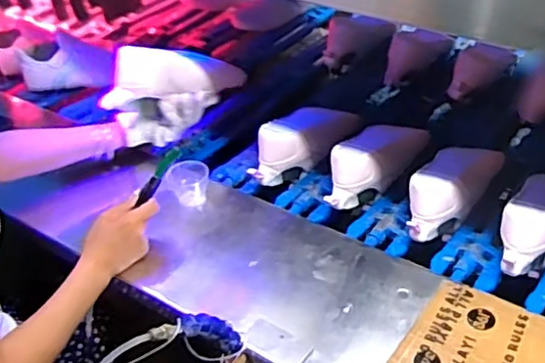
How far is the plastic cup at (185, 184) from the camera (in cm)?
100.2
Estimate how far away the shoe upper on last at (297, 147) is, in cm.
110.2
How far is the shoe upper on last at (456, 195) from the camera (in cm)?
96.7
